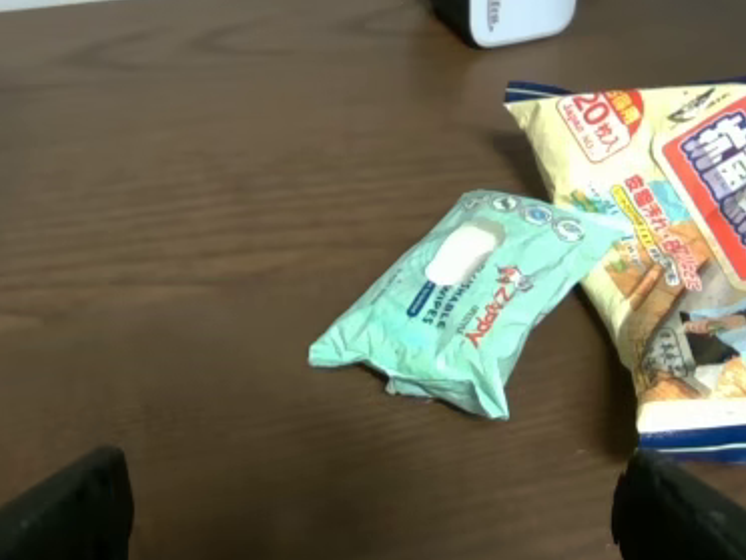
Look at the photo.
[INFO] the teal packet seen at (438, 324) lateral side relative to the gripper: right
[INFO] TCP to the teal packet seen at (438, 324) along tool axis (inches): 5.3
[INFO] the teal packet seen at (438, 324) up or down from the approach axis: down
